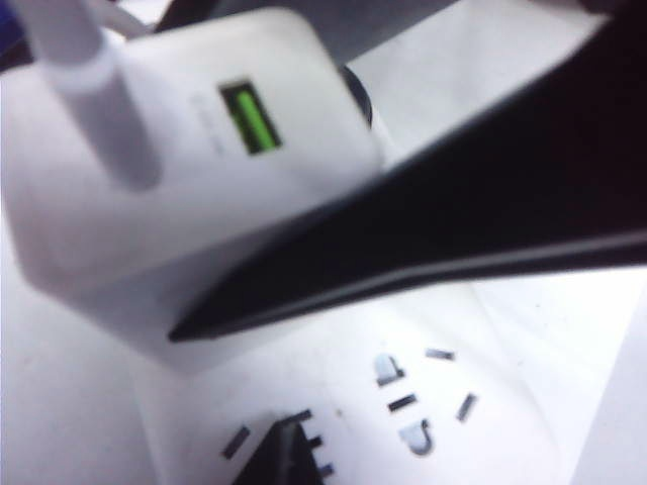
Which object lies further away from the lens, the spot at pixel (594,344) or the spot at pixel (257,20)?
the spot at pixel (594,344)
What's the camera's distance to the spot at pixel (335,32), in mm?
77mm
Give me the direct distance from the spot at pixel (189,285) to the spot at pixel (45,331). Give it in mm.
101mm
Estimate the distance between the camera and the spot at pixel (45,331). Give it in mm.
136mm
How far does the camera sit from the spot at pixel (189,285), in mm?
62mm
Which has more distance from the camera: the spot at pixel (401,442) or the spot at pixel (470,57)?
the spot at pixel (470,57)
